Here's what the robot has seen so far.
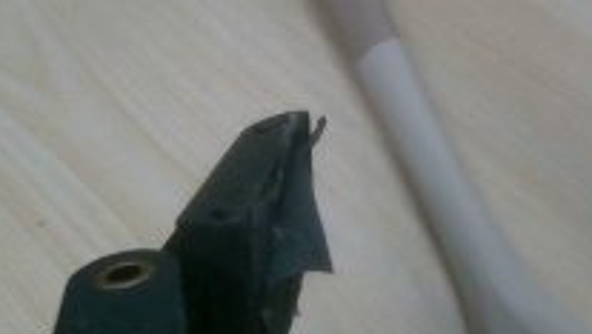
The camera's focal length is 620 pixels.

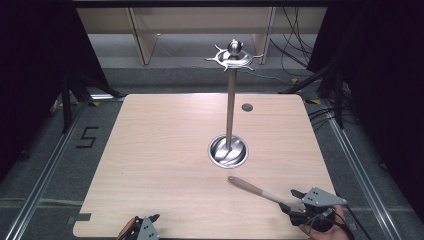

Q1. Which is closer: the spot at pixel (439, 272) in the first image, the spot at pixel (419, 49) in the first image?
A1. the spot at pixel (439, 272) in the first image

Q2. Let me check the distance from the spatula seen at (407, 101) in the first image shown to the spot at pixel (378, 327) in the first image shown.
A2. 6.6 cm

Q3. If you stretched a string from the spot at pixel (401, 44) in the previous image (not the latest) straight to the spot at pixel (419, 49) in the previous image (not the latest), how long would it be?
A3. 0.6 cm

